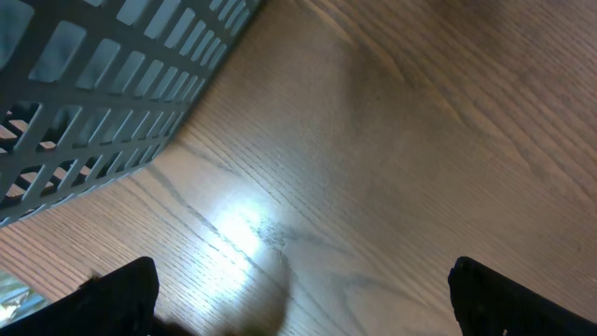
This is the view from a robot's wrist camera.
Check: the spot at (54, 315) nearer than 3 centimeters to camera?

no

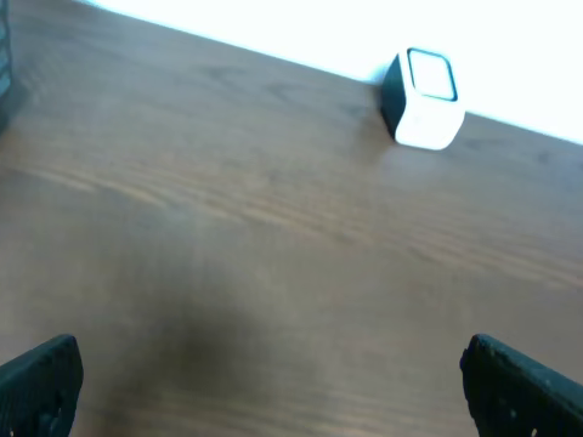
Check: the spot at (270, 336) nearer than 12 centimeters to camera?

no

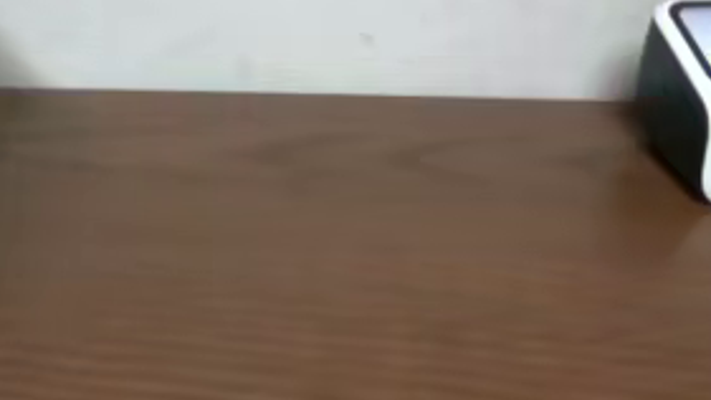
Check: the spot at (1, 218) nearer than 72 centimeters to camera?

yes

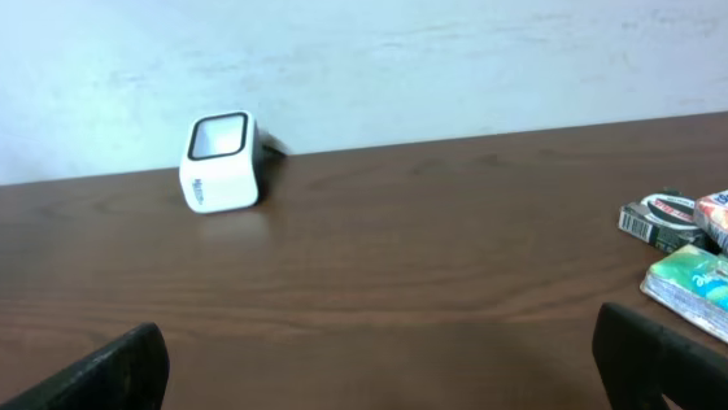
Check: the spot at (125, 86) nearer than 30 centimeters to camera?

no

